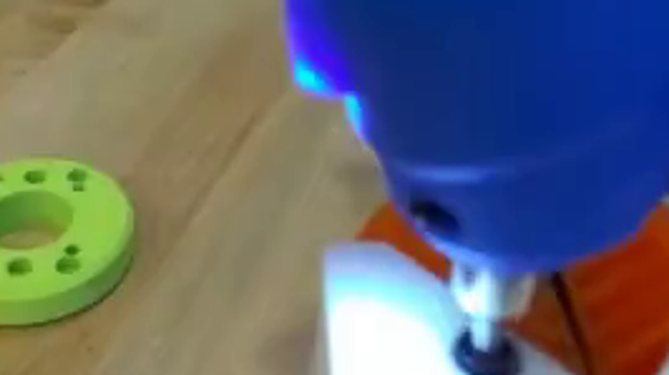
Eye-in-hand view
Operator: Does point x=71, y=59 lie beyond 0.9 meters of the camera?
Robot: no
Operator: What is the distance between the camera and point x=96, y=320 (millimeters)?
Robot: It's 371 millimeters away.
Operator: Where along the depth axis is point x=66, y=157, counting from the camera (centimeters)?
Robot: Looks like 44.8 centimeters.
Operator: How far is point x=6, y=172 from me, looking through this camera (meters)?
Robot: Maybe 0.407 meters.
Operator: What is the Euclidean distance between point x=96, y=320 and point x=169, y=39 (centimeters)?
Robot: Approximately 22.3 centimeters.
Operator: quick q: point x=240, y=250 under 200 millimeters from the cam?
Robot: no
